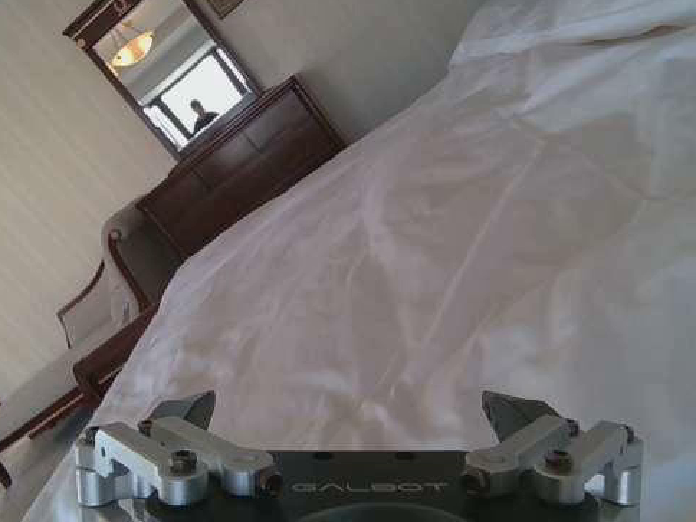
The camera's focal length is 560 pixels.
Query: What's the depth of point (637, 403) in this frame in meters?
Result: 0.31
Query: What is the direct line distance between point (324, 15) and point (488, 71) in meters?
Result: 2.44
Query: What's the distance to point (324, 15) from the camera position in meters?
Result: 3.33
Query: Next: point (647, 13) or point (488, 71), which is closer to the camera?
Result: point (647, 13)
